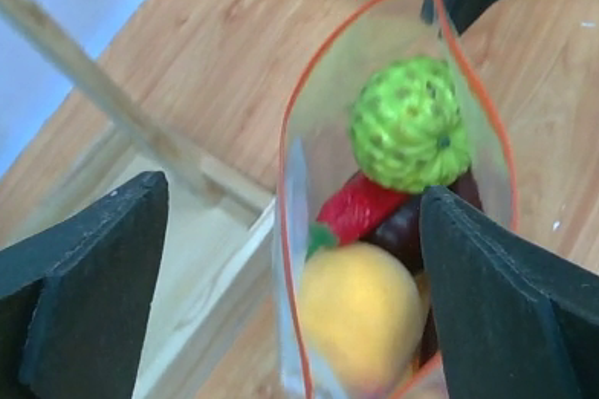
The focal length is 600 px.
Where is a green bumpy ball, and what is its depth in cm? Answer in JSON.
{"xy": [408, 133], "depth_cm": 30.3}
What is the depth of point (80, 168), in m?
0.58
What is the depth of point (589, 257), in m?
0.41
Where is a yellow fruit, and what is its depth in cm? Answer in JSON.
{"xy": [361, 309], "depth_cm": 32.5}
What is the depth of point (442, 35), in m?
0.29
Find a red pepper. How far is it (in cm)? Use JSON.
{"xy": [361, 204], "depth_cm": 36.4}
